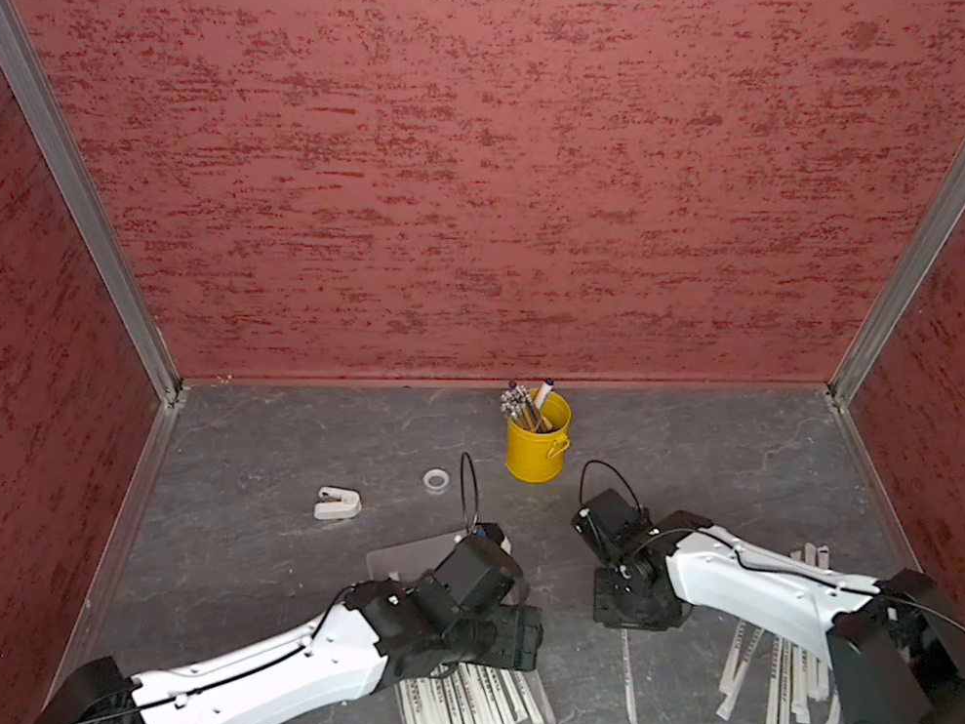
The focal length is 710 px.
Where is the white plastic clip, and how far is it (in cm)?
(333, 503), 105.4 cm
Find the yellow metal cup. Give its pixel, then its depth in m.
(533, 455), 1.060 m
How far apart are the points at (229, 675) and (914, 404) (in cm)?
106.6
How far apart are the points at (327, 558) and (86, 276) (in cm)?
53.7
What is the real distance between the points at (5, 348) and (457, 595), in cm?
63.3
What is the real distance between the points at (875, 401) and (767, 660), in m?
0.534
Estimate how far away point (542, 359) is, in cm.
123.9
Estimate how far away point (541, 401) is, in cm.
107.0
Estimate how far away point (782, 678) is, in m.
0.903
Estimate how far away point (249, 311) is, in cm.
115.3
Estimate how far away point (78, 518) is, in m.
1.009
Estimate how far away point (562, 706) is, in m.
0.882
